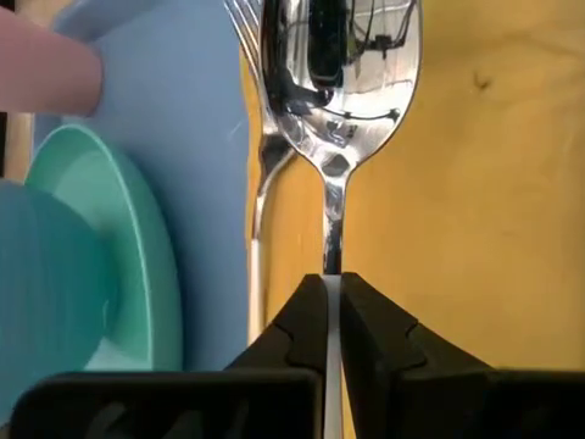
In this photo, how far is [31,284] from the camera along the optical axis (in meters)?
0.20

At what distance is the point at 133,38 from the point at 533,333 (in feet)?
0.95

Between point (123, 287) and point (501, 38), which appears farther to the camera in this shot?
point (123, 287)

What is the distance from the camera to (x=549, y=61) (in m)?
0.10

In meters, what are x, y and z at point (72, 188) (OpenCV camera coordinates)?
(-0.180, -0.025, 0.319)

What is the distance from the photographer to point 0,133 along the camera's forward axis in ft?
1.65

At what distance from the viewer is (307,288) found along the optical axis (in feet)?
0.31

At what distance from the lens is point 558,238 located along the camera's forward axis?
0.10 meters

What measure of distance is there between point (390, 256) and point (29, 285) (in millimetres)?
187

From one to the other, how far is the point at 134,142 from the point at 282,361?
0.25 m

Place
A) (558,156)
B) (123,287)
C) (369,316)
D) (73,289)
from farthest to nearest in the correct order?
(123,287)
(73,289)
(558,156)
(369,316)

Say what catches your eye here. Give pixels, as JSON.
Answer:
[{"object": "spoon", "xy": [339, 73]}]

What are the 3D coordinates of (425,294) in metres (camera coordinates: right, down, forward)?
(0.043, 0.024, 0.125)

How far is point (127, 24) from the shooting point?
0.28 meters

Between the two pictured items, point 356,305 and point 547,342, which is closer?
point 356,305

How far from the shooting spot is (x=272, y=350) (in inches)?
2.49

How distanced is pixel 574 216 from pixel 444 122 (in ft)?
0.15

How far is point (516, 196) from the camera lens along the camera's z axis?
0.11m
